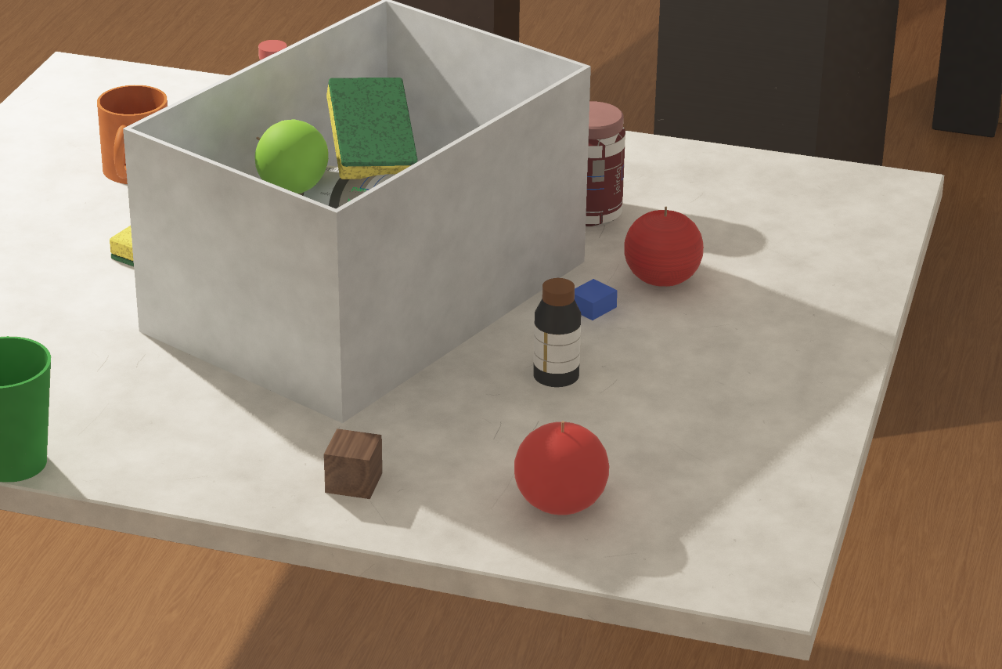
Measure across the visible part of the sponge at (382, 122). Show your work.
Physical span: about 7.8 cm
Opposite edges: (332, 131), (409, 118)
Apparent span = sqrt((409 - 332)^2 + (131 - 118)^2) = 78 px
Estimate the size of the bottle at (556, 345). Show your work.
Physical span: about 10.4 cm
Opposite edges: (556, 386), (558, 278)
Apparent span = sqrt((558 - 556)^2 + (386 - 278)^2) = 108 px
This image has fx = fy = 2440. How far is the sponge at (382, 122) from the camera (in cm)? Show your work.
Depth = focal length * physical span / apparent span = 2440 * 7.8 / 78 = 244.0 cm
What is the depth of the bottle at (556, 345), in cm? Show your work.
Depth = focal length * physical span / apparent span = 2440 * 10.4 / 108 = 235.0 cm
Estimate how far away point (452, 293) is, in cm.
232.0
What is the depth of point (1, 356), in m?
2.167
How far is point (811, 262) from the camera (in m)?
2.505
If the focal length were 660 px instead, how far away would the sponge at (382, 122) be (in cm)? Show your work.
Depth = focal length * physical span / apparent span = 660 * 7.8 / 78 = 66.0 cm
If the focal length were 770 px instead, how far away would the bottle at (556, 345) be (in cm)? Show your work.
Depth = focal length * physical span / apparent span = 770 * 10.4 / 108 = 74.1 cm
